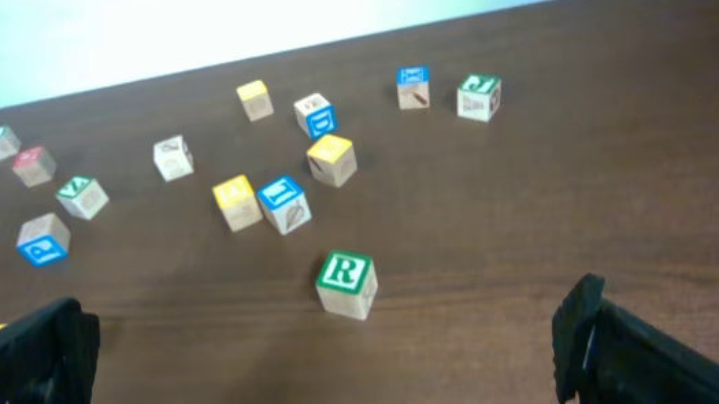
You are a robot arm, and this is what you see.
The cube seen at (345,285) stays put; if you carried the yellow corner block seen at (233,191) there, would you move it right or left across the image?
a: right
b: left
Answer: a
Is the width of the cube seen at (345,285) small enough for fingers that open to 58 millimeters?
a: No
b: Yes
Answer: b
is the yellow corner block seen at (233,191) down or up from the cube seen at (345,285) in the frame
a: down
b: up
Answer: b
